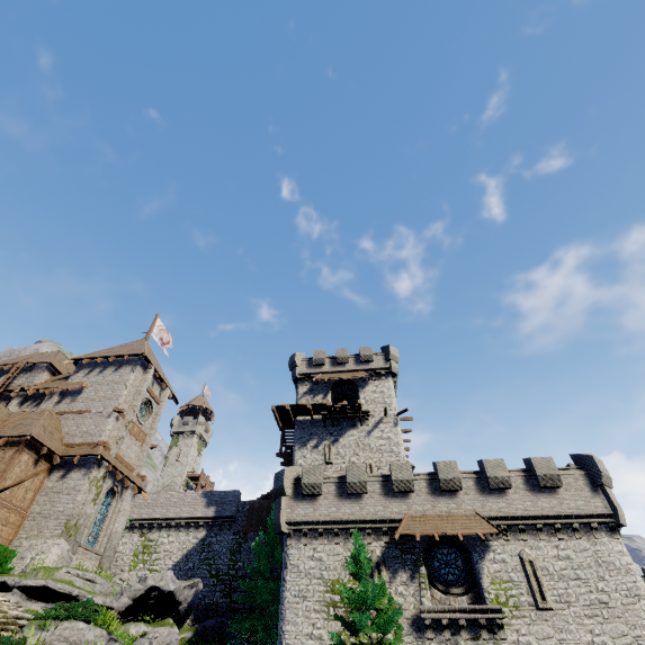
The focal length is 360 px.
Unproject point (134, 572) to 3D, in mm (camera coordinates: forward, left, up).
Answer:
(33605, 18077, -24183)

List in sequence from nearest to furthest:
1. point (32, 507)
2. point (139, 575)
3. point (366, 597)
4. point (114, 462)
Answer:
point (366, 597), point (32, 507), point (114, 462), point (139, 575)

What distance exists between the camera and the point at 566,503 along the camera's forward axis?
22.0 meters

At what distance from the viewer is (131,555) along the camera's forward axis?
1366 inches

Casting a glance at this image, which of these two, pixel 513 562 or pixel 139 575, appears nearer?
pixel 513 562

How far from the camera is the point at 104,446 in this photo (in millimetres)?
25066

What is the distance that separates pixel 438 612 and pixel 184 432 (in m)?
61.0

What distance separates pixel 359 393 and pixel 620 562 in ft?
69.5

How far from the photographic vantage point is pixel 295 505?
927 inches

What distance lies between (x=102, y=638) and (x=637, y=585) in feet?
84.8

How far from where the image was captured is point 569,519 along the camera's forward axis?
21562mm

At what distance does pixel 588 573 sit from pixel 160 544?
35379 mm

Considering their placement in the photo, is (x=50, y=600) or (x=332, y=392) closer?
(x=50, y=600)

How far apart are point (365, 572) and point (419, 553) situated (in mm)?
5369

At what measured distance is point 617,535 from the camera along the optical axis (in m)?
20.9

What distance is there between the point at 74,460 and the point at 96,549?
19.8ft

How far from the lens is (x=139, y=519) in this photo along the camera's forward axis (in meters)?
36.6

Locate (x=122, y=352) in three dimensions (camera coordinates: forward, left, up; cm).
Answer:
(3149, 1787, -292)

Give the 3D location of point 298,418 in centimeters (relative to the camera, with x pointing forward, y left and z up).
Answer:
(3485, 237, -955)

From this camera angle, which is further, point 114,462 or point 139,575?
point 139,575

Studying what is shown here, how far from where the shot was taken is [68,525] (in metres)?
21.5

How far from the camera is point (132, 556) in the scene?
34.6m

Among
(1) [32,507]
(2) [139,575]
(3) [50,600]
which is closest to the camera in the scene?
(3) [50,600]
